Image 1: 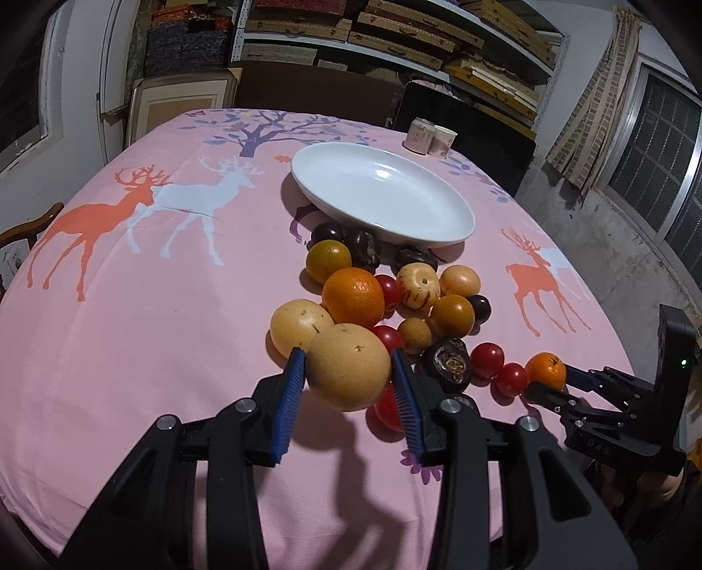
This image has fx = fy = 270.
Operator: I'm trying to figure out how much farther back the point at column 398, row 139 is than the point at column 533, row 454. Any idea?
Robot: 24.3 inches.
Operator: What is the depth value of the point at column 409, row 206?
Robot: 14.2 inches.
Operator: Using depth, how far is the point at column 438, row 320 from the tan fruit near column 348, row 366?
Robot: 4.9 inches.
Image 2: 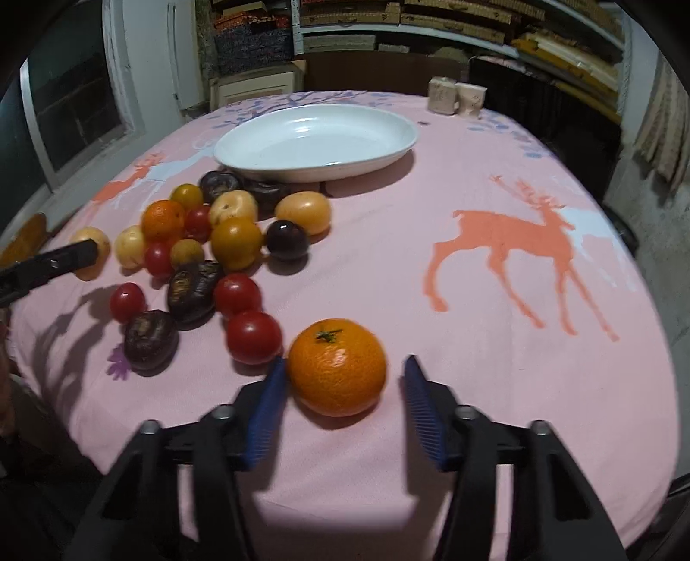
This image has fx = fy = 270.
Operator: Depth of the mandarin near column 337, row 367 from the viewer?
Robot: 3.9 inches.
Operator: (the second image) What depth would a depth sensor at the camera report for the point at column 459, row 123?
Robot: 17.1 inches.
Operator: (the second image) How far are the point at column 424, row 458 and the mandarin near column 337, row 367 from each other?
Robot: 2.5 inches.
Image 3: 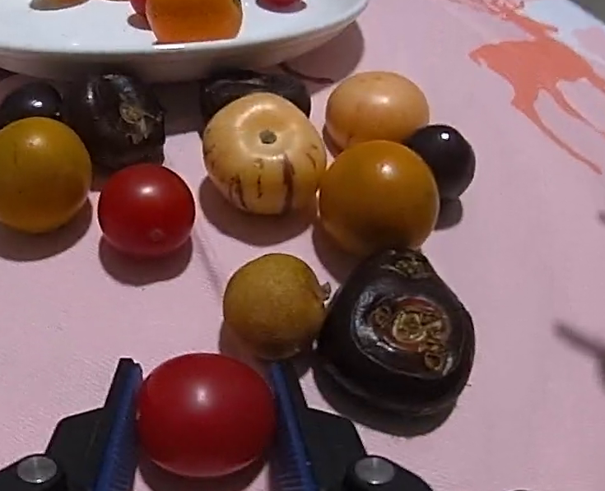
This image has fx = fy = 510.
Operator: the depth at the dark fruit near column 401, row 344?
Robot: 4.8 inches.
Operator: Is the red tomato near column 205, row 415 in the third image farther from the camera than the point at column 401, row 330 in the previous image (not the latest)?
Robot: No.
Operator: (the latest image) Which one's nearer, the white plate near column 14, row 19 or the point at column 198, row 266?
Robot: The point at column 198, row 266.
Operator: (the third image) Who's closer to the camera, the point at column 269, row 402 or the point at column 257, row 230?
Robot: The point at column 269, row 402.
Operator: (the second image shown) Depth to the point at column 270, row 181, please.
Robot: 8.9 inches.
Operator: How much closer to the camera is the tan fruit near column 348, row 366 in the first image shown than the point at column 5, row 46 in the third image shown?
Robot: 2.5 inches.
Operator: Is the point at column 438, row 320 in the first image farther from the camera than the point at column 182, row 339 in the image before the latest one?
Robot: Yes.
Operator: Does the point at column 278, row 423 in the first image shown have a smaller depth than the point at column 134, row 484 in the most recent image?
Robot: Yes.
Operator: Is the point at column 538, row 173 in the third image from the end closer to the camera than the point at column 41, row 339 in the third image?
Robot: No.
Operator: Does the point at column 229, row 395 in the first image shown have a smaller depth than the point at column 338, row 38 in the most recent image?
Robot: Yes.
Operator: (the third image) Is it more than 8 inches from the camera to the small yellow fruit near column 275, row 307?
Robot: No.
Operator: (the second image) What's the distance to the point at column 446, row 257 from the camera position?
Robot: 7.3 inches.
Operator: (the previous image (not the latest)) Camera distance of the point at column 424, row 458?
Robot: 4.0 inches.
